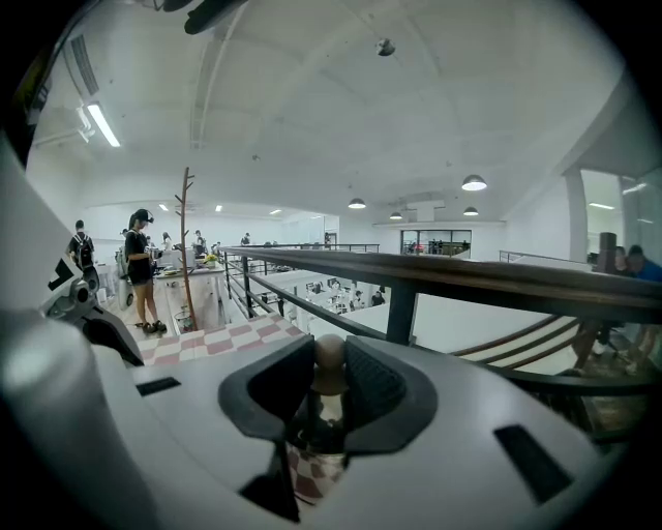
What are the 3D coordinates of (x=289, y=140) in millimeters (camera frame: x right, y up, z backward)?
(-970, 2780, -2976)

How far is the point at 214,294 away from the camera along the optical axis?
2917 millimetres

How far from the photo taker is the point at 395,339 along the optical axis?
1.168ft

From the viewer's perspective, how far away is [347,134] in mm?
2865

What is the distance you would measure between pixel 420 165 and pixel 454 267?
4652mm

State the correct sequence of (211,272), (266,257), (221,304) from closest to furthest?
1. (266,257)
2. (211,272)
3. (221,304)

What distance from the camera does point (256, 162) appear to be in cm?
337.9

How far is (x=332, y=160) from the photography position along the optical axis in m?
3.779

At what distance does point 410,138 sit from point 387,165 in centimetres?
111.0

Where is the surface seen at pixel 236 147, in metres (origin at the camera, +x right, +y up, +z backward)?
(-2.228, 2.679, -2.834)

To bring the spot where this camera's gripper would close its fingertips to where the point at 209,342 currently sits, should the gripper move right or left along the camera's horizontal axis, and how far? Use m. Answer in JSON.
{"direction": "left", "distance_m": 0.407}

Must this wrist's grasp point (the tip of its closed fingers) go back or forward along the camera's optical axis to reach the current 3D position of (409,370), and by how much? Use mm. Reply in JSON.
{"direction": "back", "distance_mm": 50}

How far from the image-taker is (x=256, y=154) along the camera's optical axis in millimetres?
3184

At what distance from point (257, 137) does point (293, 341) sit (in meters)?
4.184

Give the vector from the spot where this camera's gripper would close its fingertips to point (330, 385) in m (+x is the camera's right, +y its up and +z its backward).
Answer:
(0.006, -0.035, 0.012)

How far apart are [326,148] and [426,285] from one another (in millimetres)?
4151

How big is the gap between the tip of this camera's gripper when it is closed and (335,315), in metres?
0.467

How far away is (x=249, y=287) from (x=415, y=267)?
150.1 cm

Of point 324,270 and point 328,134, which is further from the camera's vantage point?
point 328,134

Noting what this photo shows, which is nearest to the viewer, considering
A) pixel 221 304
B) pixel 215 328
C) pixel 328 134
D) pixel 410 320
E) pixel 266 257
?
pixel 410 320

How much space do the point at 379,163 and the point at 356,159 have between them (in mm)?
637

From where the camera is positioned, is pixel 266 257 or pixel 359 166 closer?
pixel 266 257

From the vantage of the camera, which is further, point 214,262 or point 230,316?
point 214,262

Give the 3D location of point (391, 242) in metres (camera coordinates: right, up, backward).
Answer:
(2.452, 0.788, -6.140)

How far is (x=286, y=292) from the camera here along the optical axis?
811mm

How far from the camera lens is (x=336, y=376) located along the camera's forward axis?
9.7 cm

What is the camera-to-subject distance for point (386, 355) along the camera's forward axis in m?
0.071
